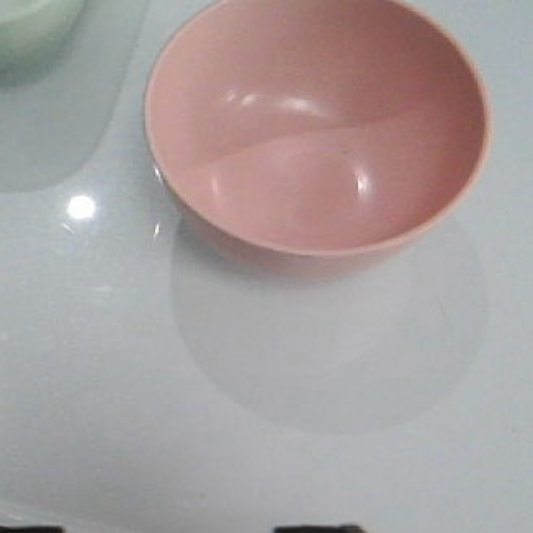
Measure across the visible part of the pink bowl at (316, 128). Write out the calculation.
Actual span ≈ 13.3 cm
Opposite edges: (147, 132), (489, 132)
Apparent span = 489 - 147 = 342 px
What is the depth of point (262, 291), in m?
0.35
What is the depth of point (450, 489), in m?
0.32
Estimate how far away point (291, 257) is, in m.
0.29
